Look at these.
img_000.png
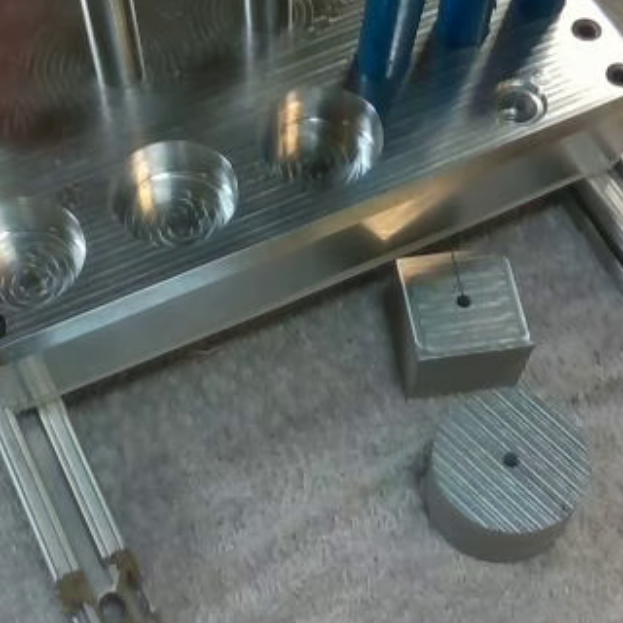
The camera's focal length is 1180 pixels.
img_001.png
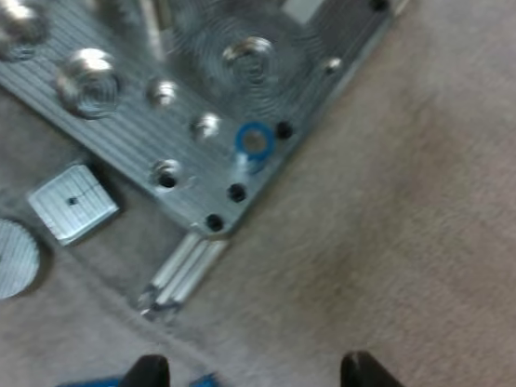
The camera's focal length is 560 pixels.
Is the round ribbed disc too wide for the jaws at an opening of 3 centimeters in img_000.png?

yep

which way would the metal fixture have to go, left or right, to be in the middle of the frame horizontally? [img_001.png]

right

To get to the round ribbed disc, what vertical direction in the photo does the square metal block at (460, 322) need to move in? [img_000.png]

down

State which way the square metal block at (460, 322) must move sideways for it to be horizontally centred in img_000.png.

left

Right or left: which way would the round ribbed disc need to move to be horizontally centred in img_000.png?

left

